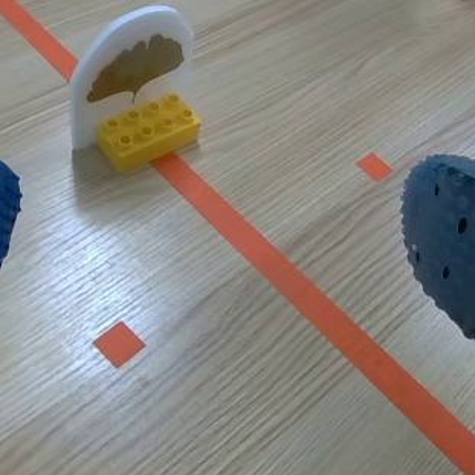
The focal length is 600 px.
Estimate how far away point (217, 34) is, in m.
0.508
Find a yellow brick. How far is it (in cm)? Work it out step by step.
Location: (161, 127)
Edges: (103, 151), (193, 112)
Size in the image = √((193 - 103)² + (151 - 112)²) = 98 px
Real size ≈ 6.6 cm
Depth = focal length × real size / size in the image = 600 × 6.6 / 98 = 40.4 cm
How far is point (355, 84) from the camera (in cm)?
47.6
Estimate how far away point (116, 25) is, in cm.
34.1
